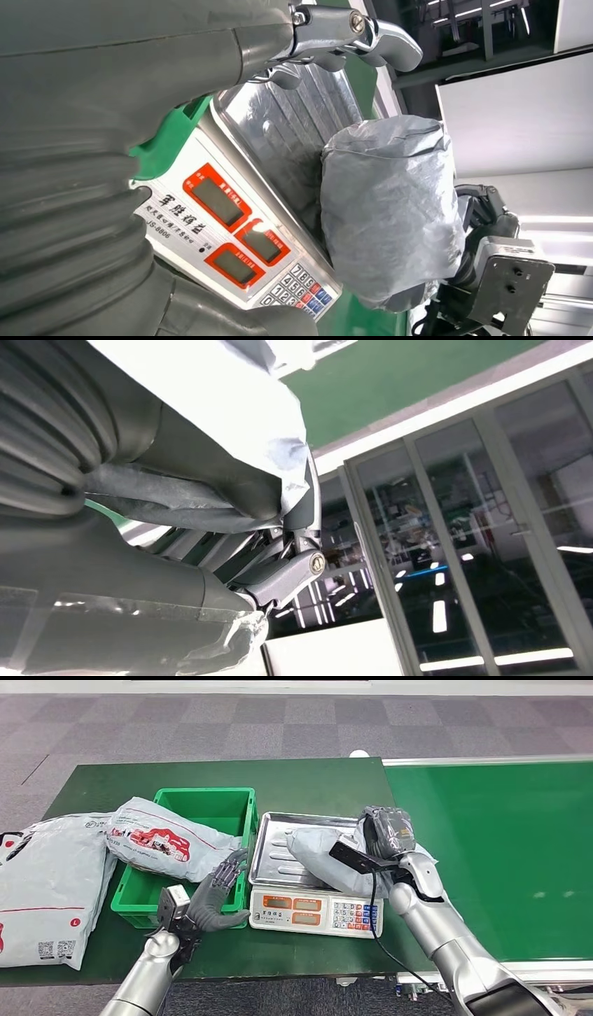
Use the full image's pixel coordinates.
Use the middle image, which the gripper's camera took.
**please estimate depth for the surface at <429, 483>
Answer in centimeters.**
about 251 cm

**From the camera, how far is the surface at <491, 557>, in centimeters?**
about 233 cm

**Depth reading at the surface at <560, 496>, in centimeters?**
about 219 cm

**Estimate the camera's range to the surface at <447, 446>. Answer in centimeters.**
about 247 cm

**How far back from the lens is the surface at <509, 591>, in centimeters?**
about 227 cm

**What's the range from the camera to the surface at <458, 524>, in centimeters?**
about 243 cm

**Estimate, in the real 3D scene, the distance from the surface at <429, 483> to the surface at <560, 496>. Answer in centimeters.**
about 90 cm

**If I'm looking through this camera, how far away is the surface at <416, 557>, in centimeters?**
about 253 cm

